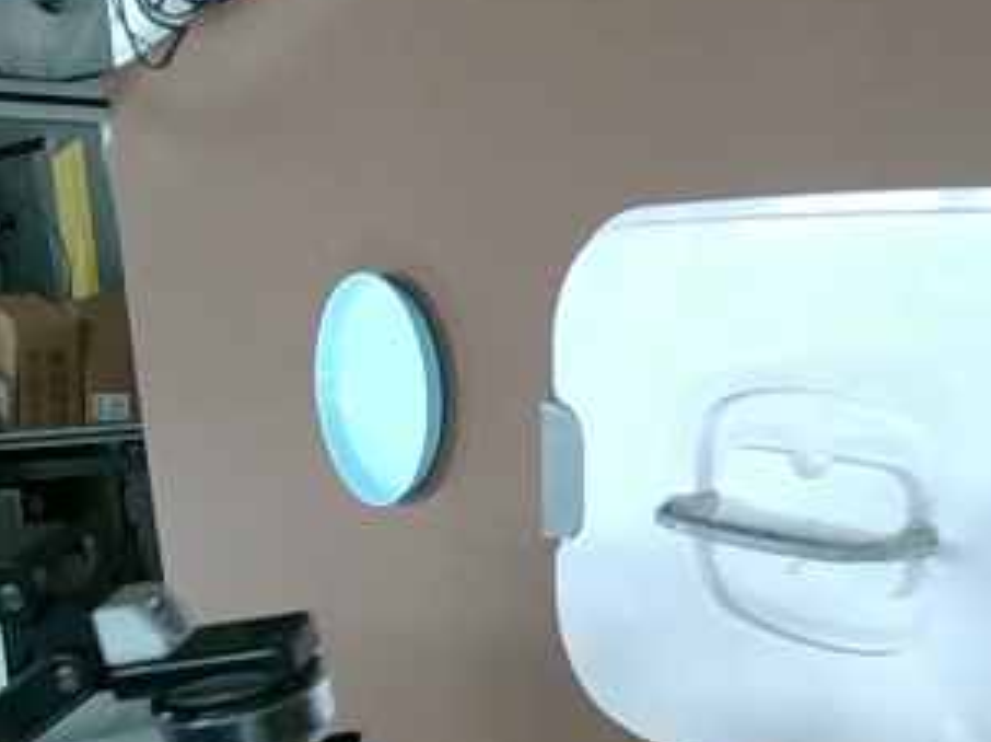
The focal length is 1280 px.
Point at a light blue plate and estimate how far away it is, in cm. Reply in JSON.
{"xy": [372, 366], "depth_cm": 99.8}
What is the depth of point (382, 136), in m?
0.985
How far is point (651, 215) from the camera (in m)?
0.535
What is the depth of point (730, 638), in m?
0.530
